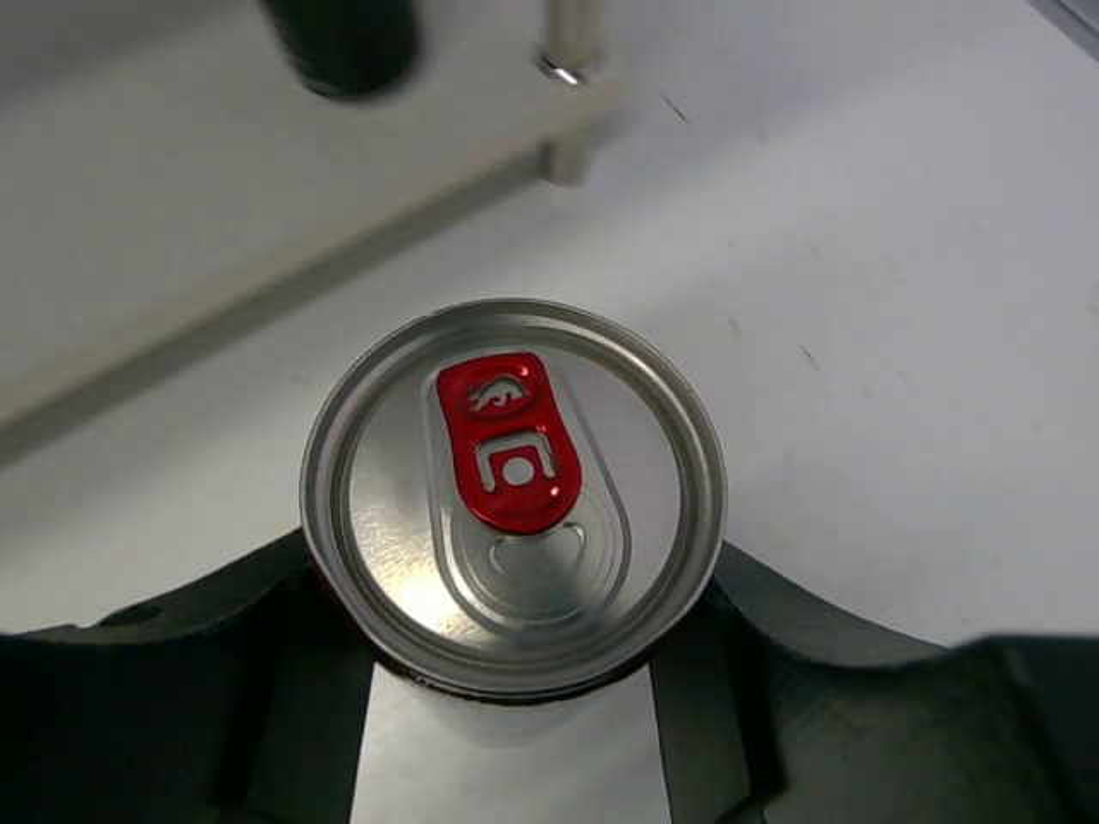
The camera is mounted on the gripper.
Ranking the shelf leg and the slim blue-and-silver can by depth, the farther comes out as the shelf leg.
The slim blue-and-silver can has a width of 5.1 cm.
